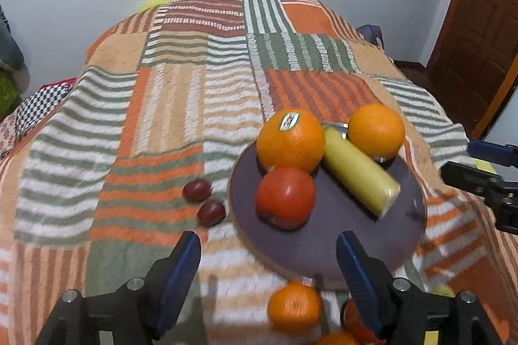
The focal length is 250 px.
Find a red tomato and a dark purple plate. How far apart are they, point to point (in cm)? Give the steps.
Red tomato: at (285, 199), depth ≈ 18.3 cm
Dark purple plate: at (303, 253), depth ≈ 19.1 cm
Gap in the image plane ≈ 4.8 cm
Depth gap = 19.1 − 18.3 = 0.8 cm
Distance = √(gap in the image plane² + depth gap²) = √(4.8² + 0.8²) = 4.9 cm
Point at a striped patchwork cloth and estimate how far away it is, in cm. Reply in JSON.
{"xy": [181, 84], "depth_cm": 33.4}
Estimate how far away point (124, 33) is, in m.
0.369
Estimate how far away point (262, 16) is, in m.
0.489
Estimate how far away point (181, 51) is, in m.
0.377
